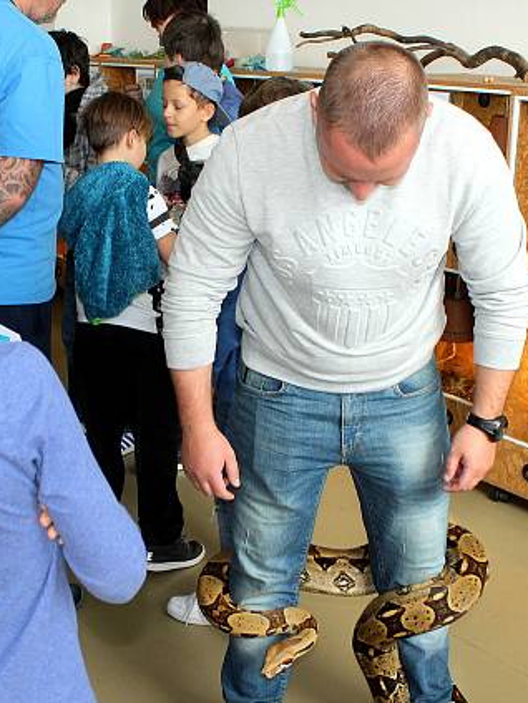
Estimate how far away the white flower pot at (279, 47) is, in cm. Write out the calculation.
Edges: (281, 16), (279, 72)
Real size ≈ 25.9 cm
Size in the image = √((281 - 279)² + (72 - 16)²) = 56 px
Focal length ≈ 1080 px
Distance from the camera = focal length · real size / size in the image = 1080 · 25.9 / 56 = 499.5 cm
